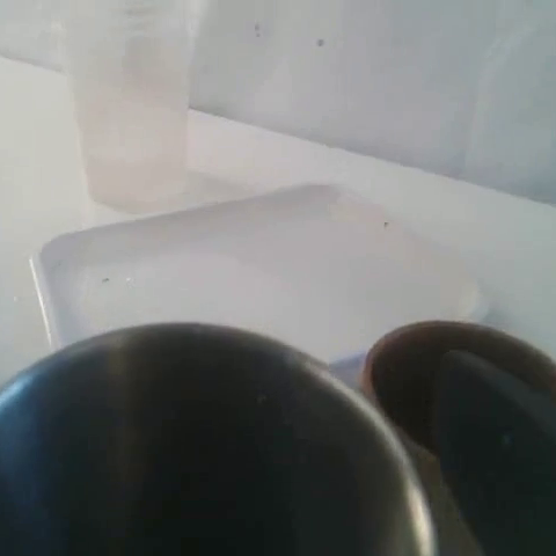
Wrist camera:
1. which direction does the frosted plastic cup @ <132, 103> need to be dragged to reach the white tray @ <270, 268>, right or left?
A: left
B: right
B
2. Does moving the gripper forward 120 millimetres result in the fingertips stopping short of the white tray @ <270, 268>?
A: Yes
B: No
A
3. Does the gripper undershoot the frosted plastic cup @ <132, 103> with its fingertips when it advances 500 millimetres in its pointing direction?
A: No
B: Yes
A
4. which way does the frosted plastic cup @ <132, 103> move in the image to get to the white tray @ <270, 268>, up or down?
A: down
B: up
A
